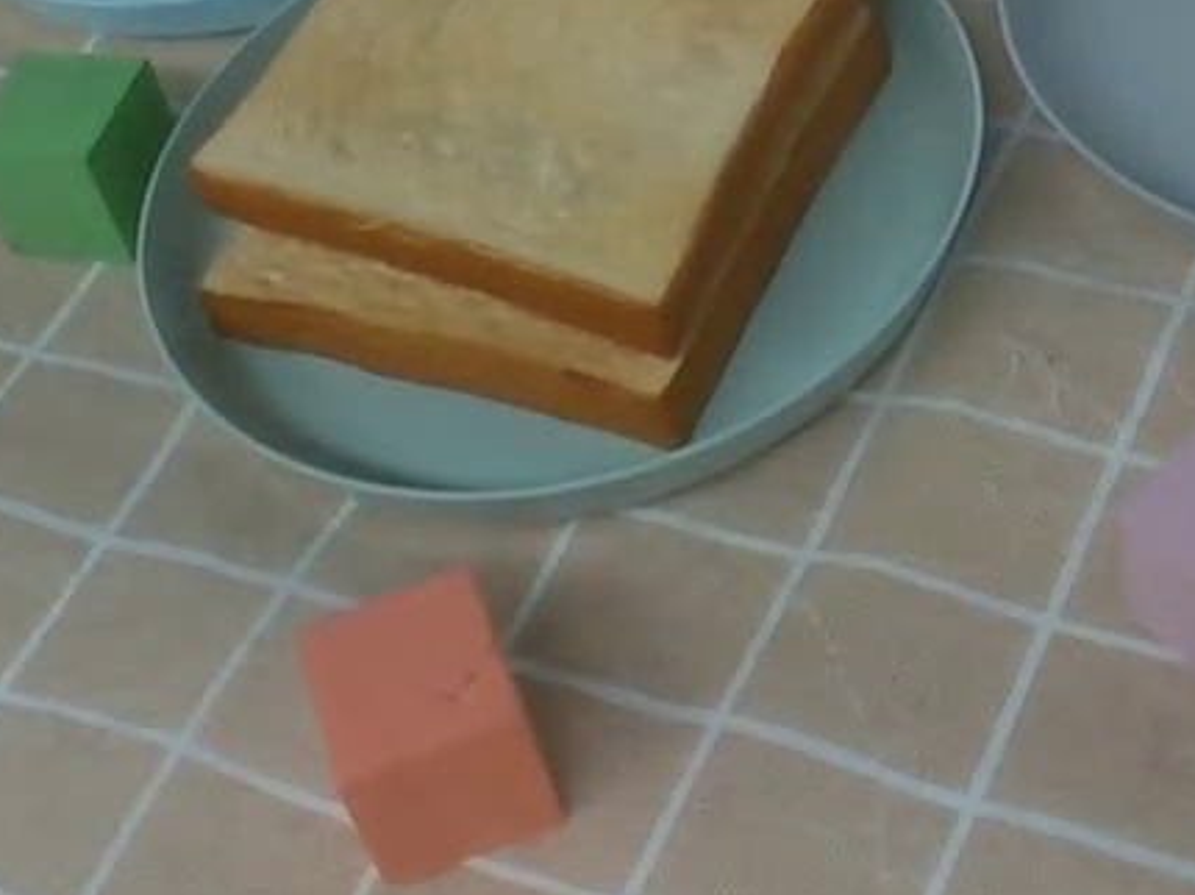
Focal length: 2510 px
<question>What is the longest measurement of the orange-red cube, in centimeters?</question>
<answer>4.8 cm</answer>
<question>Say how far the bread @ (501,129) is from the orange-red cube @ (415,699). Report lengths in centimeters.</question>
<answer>13.3 cm</answer>
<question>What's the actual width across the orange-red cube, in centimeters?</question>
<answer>3.3 cm</answer>
